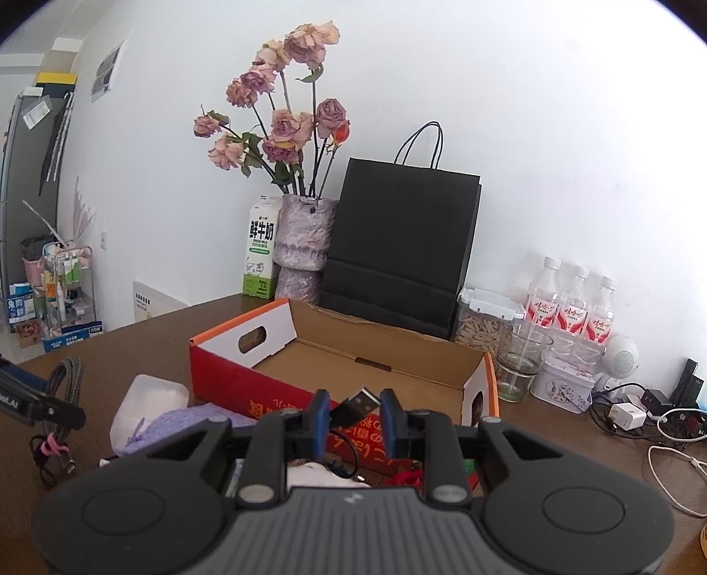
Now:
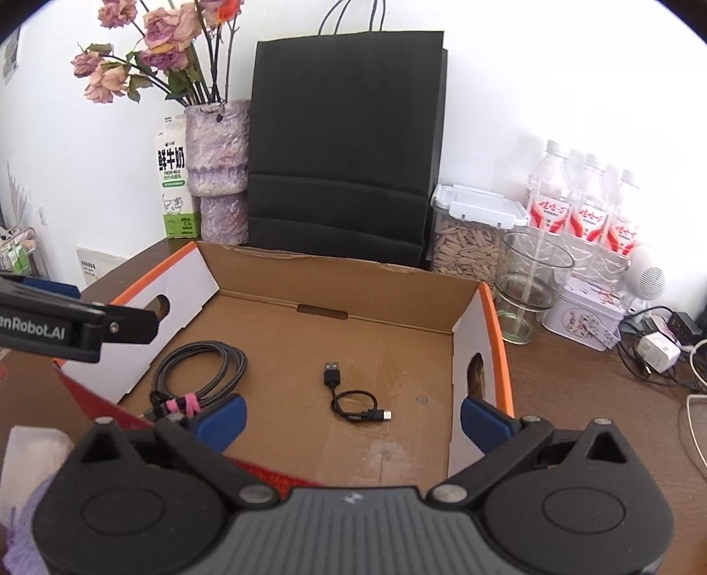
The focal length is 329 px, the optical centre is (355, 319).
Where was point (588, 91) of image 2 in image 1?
[581, 216]
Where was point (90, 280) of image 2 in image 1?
[141, 314]
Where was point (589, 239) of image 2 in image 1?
[572, 331]
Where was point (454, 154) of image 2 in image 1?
[478, 265]
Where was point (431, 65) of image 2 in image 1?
[469, 200]
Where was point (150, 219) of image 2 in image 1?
[219, 276]
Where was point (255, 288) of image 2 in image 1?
[325, 341]
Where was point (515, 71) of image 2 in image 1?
[528, 203]
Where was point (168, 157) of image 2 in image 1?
[259, 228]
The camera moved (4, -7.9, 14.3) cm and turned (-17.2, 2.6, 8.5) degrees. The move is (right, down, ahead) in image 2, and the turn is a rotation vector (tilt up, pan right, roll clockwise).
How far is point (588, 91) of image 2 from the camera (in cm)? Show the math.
Same point in image 1: (581, 216)
Lens distortion: too large to triangulate
Depth: about 28.6 cm
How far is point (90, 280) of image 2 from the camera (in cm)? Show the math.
Same point in image 1: (141, 314)
Lens distortion: too large to triangulate
Depth: about 97.1 cm
